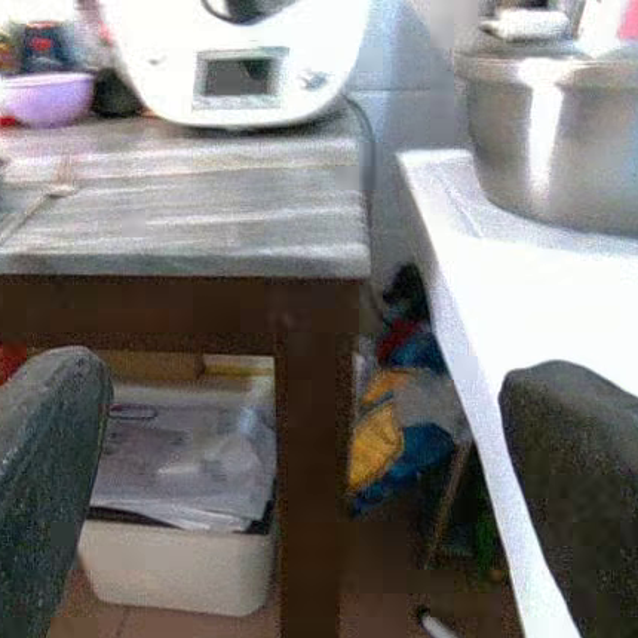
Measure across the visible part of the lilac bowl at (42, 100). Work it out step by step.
True span: about 12.4 cm
Endpoints: (3, 100), (91, 100)
Span in the image = 91 - 3 = 88 px
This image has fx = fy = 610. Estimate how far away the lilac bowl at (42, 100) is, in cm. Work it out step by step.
Depth = focal length * true span / span in the image = 610 * 12.4 / 88 = 86.0 cm
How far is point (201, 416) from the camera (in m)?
1.009
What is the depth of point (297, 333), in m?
0.445
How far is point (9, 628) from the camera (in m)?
0.066
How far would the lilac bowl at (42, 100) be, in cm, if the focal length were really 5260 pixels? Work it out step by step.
Depth = focal length * true span / span in the image = 5260 * 12.4 / 88 = 741.2 cm
